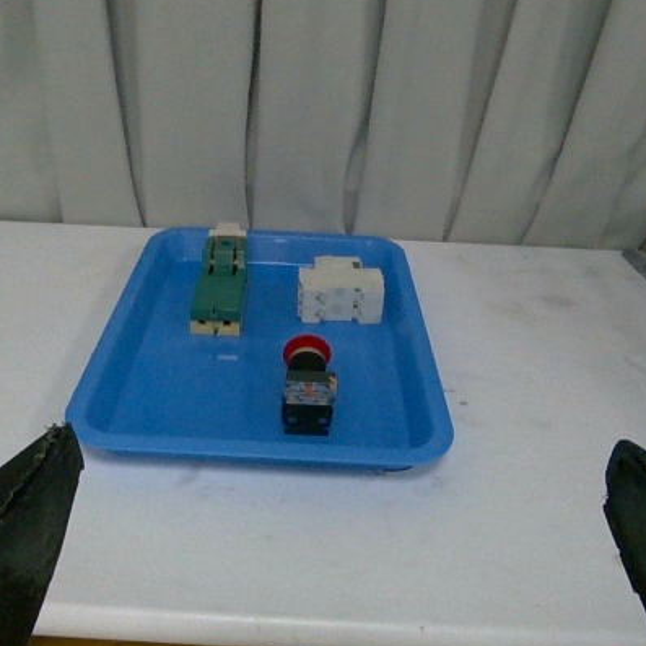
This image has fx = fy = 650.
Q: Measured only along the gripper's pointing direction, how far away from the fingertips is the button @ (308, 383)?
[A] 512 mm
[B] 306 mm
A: B
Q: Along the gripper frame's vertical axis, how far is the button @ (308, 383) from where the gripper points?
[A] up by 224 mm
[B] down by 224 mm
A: B
